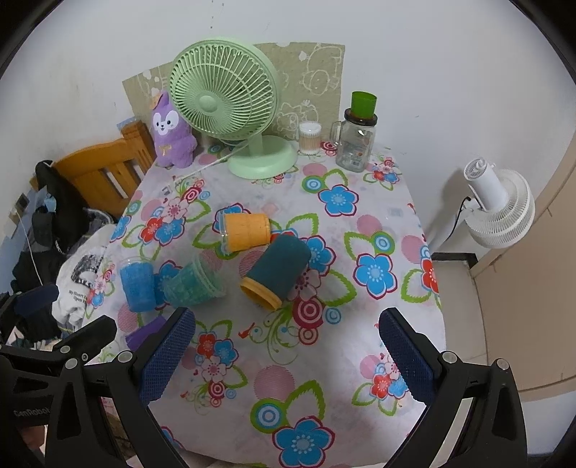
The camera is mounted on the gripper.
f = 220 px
How wide does the hand have to open to take the orange cup located at 244,231? A rough figure will do.
79mm

Between the purple plush toy located at 175,142 and the green fan located at 225,88, which is at greater depth?
the purple plush toy

For this image, determine the depth of the blue cup located at 136,272. A rough figure will do.
307mm

What distance is the orange cup located at 244,231 from the camera at? A rough figure will do.
348mm

Determine the distance from the green fan located at 225,88 to the blue cup located at 136,272. A rough figure will do.
326mm

